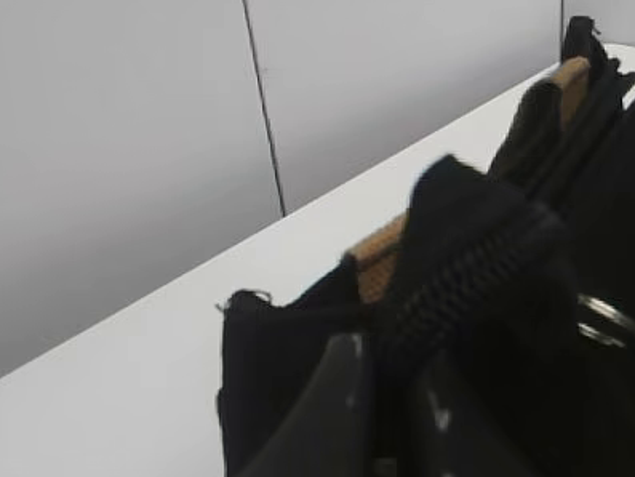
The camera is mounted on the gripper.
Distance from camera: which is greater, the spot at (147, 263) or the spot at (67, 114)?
The spot at (147, 263) sits farther back.
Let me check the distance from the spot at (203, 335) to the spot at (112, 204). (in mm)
About 184 mm.
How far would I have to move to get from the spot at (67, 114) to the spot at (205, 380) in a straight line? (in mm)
Around 239 mm.
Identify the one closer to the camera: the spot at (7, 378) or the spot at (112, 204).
Pretty sure it's the spot at (7, 378).
